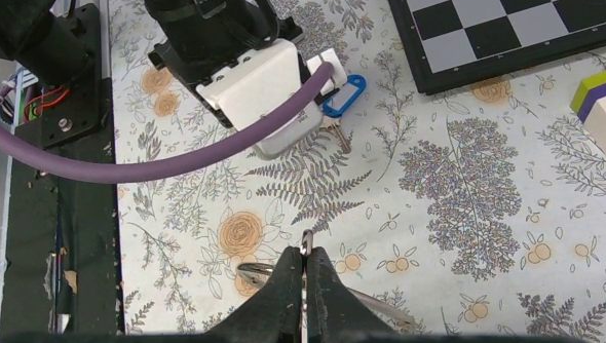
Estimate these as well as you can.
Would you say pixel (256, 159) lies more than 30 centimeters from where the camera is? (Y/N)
Y.
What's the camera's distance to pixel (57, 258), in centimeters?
40.6
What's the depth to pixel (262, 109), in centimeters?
26.0
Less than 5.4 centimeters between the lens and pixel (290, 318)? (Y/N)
N.
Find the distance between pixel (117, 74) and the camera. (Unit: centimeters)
50.5
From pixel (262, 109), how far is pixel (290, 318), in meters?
0.187
